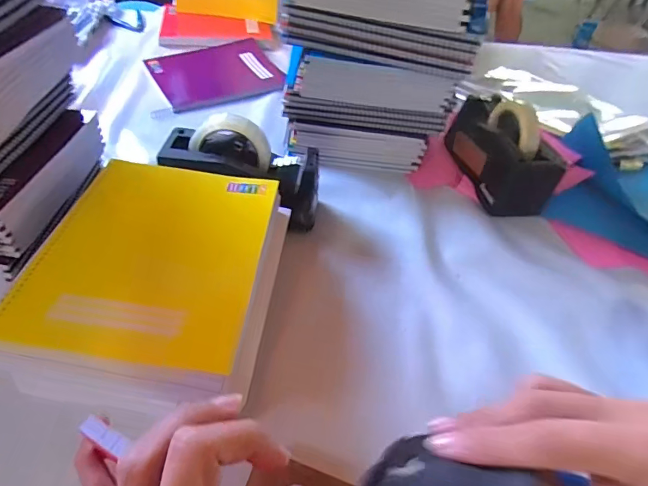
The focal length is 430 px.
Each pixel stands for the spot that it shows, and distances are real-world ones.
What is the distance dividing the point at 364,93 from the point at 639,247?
16.59 inches

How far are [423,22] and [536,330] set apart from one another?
375 mm

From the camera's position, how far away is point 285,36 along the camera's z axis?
57.7 centimetres

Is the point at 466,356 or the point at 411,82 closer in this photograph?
the point at 466,356

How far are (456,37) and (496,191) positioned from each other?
213 millimetres

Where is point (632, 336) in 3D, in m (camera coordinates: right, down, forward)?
(0.337, 0.103, 0.511)

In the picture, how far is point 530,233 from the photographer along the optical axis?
617 millimetres

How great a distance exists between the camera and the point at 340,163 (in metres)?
0.687

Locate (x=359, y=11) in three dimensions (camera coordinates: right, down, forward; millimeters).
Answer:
(41, -279, 529)

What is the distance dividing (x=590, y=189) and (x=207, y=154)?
0.530 meters

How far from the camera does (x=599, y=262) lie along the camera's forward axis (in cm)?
60.1

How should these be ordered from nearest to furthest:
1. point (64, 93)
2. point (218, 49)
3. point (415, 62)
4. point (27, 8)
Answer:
point (27, 8)
point (64, 93)
point (415, 62)
point (218, 49)

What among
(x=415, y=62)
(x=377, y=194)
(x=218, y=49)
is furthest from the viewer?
(x=218, y=49)

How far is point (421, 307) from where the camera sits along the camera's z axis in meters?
0.508

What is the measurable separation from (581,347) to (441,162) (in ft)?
1.082

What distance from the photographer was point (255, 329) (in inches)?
15.72

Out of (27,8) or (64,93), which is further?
(64,93)

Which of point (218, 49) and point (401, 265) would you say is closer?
point (401, 265)

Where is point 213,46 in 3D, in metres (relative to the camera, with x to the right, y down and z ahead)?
(-0.232, -0.411, 0.891)

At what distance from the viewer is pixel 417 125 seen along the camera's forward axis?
0.656 meters

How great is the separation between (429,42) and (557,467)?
493 mm

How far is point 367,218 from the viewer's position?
0.602 meters

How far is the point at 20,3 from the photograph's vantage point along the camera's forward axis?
0.386 meters
